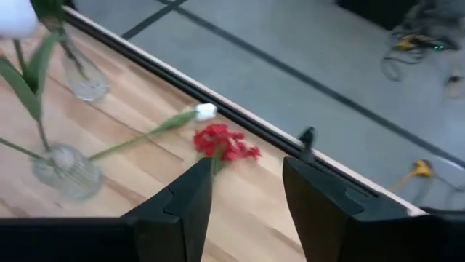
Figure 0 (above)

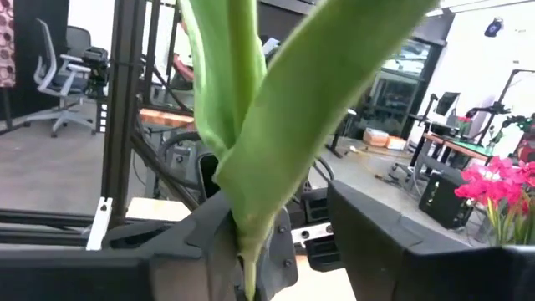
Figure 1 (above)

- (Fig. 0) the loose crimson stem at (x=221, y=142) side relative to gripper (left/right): Left.
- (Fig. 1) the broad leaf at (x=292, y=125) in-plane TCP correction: Left by 0 centimeters, up by 4 centimeters.
